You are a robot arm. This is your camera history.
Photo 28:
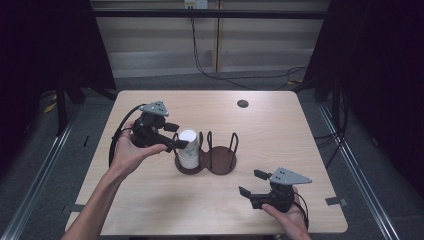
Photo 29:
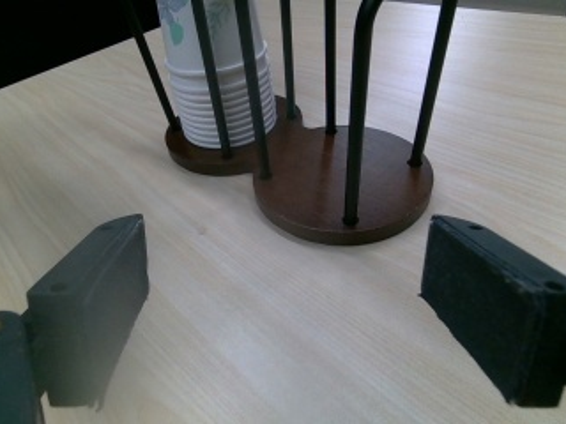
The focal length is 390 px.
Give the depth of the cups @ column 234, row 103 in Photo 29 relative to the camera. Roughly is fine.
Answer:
The cups @ column 234, row 103 in Photo 29 sits about 250 millimeters away.
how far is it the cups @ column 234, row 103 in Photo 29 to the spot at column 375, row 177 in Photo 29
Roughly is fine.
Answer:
They're about 102 millimeters apart.
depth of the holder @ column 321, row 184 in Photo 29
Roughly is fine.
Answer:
I'd say 231 millimeters.
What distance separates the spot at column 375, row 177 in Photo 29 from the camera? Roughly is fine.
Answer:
Looks like 232 millimeters.
